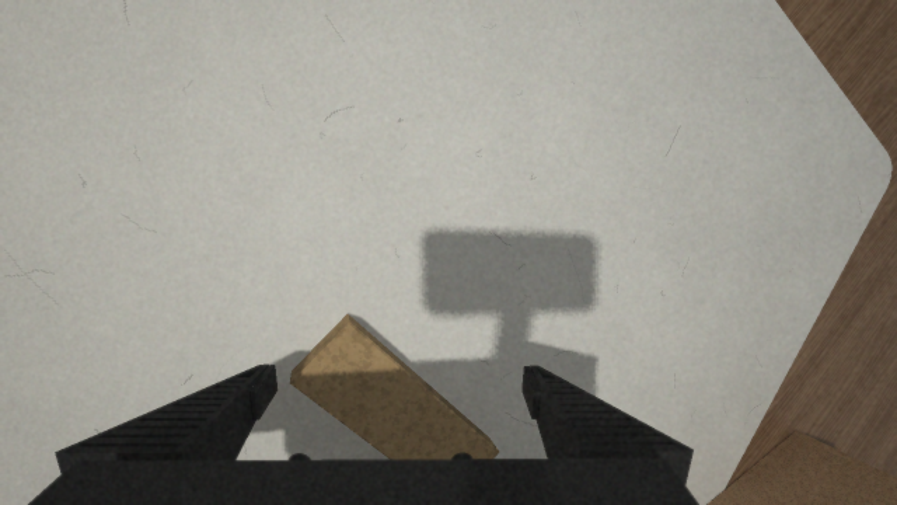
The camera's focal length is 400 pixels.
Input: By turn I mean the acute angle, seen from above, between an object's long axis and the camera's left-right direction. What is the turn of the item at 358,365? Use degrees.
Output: About 46 degrees.
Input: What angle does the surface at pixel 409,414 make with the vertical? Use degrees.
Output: About 90 degrees.
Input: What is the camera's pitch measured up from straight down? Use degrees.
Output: About 19 degrees.
